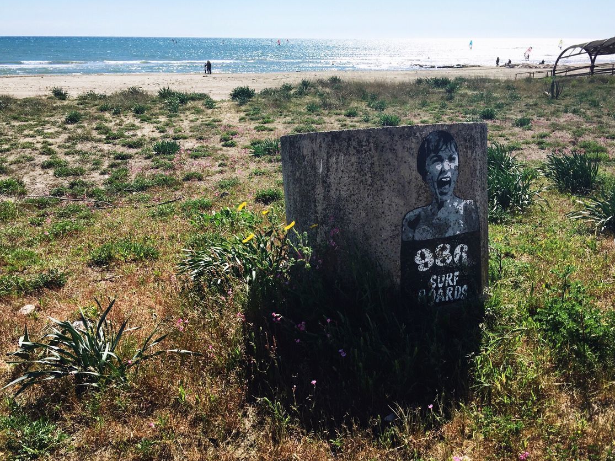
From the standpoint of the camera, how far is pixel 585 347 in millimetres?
2961

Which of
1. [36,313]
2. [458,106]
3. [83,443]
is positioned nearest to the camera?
[83,443]

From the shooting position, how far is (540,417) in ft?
8.37

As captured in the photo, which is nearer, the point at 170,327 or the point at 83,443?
the point at 83,443

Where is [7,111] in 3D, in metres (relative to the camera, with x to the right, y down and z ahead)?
(-10.27, -4.08, 14.66)

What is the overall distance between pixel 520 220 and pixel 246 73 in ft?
152

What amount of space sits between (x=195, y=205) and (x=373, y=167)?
472 cm

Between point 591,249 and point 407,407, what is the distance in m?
3.69

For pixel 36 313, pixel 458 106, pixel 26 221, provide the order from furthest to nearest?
pixel 458 106, pixel 26 221, pixel 36 313

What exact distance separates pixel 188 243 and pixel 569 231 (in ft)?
16.4

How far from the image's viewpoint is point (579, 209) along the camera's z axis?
649 cm

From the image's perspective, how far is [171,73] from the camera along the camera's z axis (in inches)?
1850

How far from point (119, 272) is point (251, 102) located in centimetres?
1465

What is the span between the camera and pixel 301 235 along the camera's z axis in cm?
341

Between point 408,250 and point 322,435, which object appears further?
point 408,250

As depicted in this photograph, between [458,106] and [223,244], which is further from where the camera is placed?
[458,106]

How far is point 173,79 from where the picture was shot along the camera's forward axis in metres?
36.1

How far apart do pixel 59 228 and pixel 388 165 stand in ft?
17.6

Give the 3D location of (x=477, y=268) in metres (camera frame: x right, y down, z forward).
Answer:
(1.43, 0.32, 3.50)

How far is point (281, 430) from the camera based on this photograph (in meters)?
2.60

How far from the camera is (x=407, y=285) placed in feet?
11.0

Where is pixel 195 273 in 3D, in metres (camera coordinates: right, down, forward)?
(-1.10, 0.42, 4.16)

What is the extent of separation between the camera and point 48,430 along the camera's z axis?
2617mm
